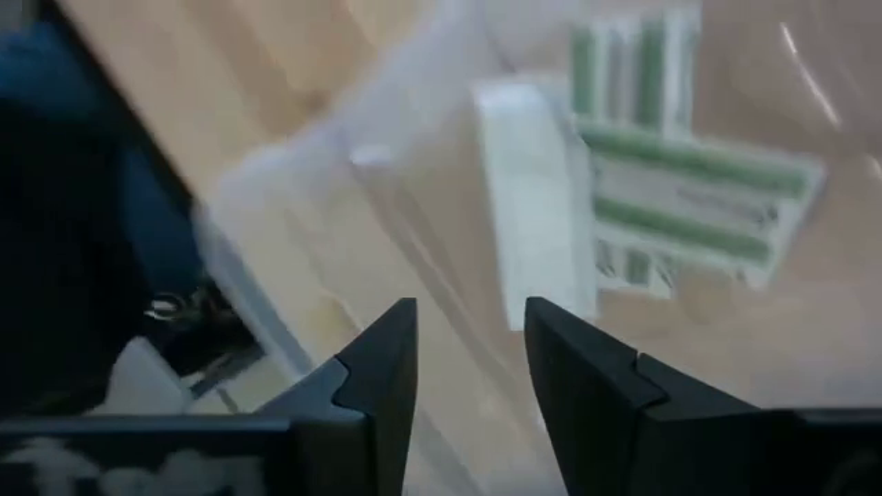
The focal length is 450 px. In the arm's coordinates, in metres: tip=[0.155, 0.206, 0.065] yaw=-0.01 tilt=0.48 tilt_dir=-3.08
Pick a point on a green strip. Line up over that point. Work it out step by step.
Green strip: at (681, 229)
Where the gripper would land: (550, 236)
Error right in the picture ≈ 0.041 m
Error up in the picture ≈ 0.008 m
Picture right, in the arm's axes = (cos(yaw), sin(yaw)) = (cos(-0.01), sin(-0.01)) = (1.000, -0.010)
Picture up, in the arm's axes = (-sin(yaw), cos(yaw)) = (0.010, 1.000)
Move = error right × picture right + error up × picture up = 0.041 × (1.000, -0.010) + 0.008 × (0.010, 1.000) = (0.041, 0.008) m
Target = tip + move = (0.155, 0.206) + (0.041, 0.008) = (0.196, 0.214) m
Distance to move = √(0.041² + 0.008²) = 0.042 m
Lined up before moving (within 0.02 m)? 0.042 ≥ 0.02, so no
